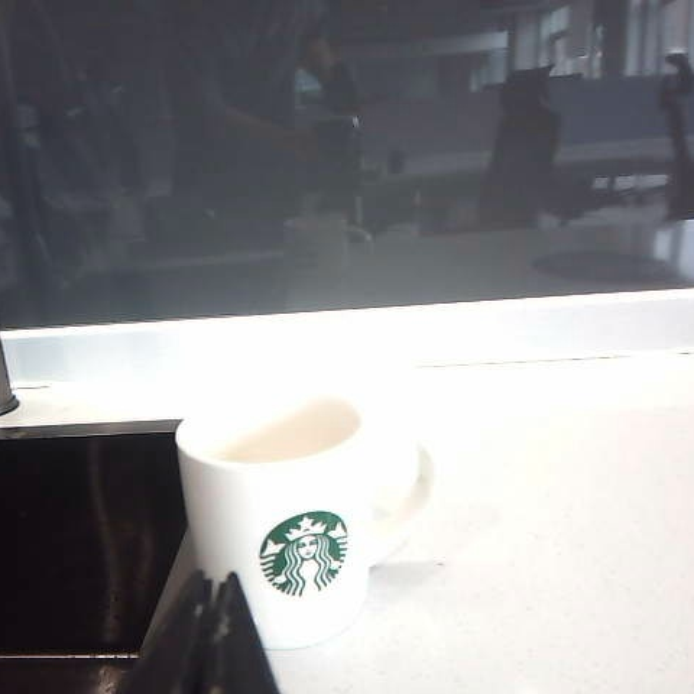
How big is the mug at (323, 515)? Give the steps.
True span ≈ 11.4 cm
Edge pixels: (189, 535), (424, 501)
Span in pixels = √((424 - 189)² + (535 - 501)²) = 237 px
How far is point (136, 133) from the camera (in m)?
0.589
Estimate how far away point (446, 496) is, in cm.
39.0
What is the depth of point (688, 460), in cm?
40.8
